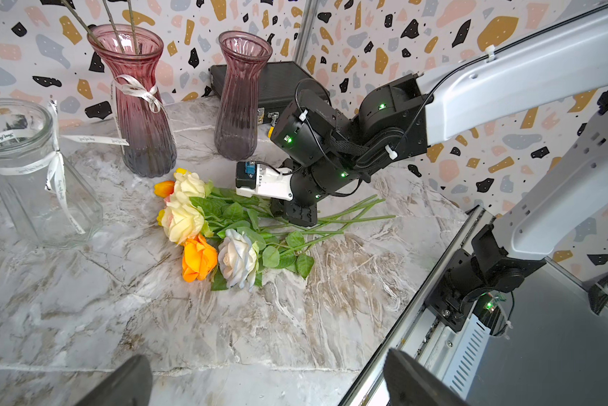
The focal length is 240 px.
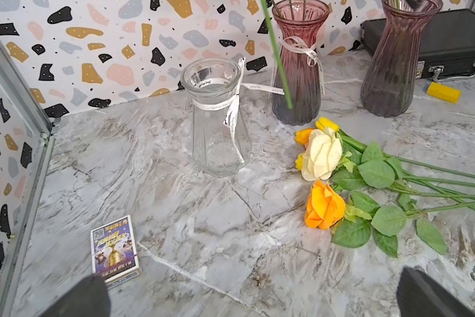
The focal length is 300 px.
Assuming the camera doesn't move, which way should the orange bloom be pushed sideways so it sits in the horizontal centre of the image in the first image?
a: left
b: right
b
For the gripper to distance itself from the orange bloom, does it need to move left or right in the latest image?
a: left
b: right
a
